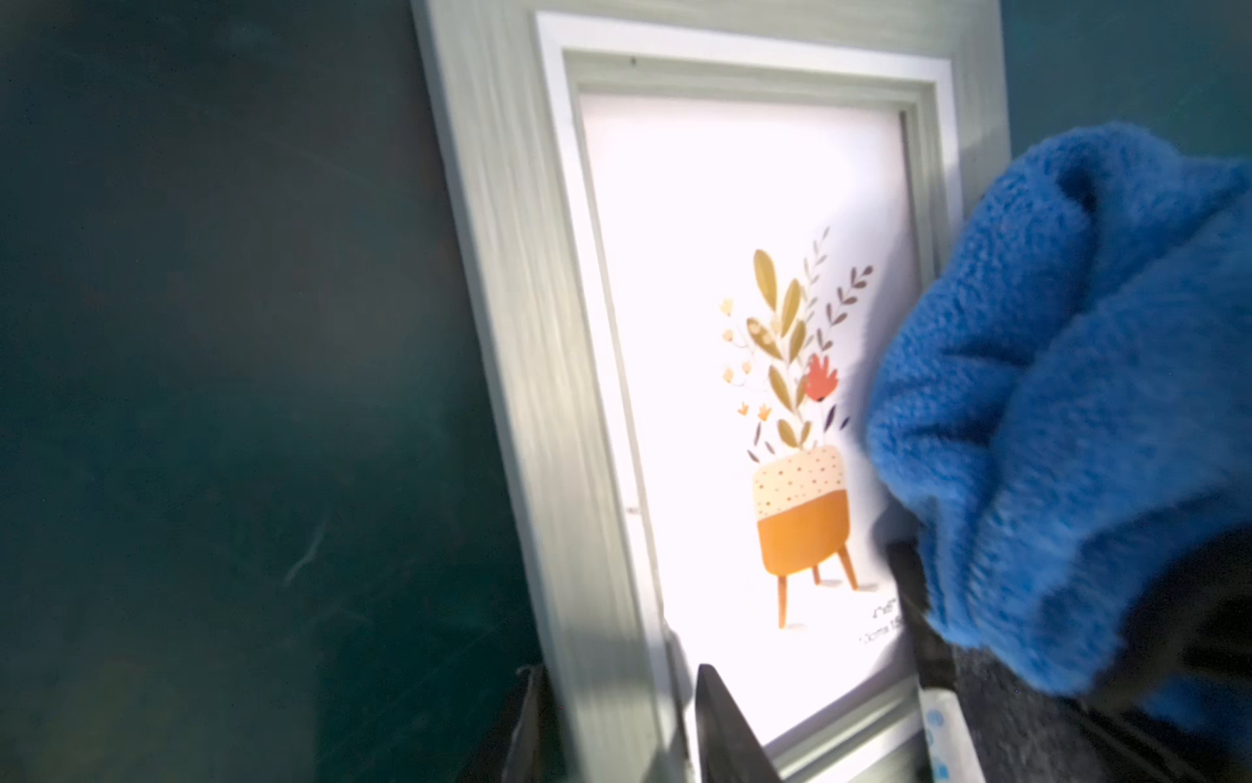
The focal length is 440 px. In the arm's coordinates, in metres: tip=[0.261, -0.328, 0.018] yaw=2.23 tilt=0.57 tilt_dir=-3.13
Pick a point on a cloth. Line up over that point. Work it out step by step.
Cloth: at (1085, 407)
Going straight down, the gripper lands at: (621, 654)
Error right in the image ~ 0.081 m
Error up in the image ~ 0.050 m
Image right, in the arm's axes = (cos(yaw), sin(yaw)) = (cos(2.23), sin(2.23)) = (-0.612, 0.790)
Image up, in the arm's axes = (-sin(yaw), cos(yaw)) = (-0.790, -0.612)
Move = error right * image right + error up * image up = 0.081 * (-0.612, 0.790) + 0.050 * (-0.790, -0.612) = (-0.089, 0.033) m
Target = tip + move = (0.261, -0.328) + (-0.089, 0.033) = (0.172, -0.295) m
Distance to move = sqrt((-0.089)**2 + 0.033**2) = 0.095 m
Lined up before the move (within 0.02 m)? 0.095 >= 0.02, so no
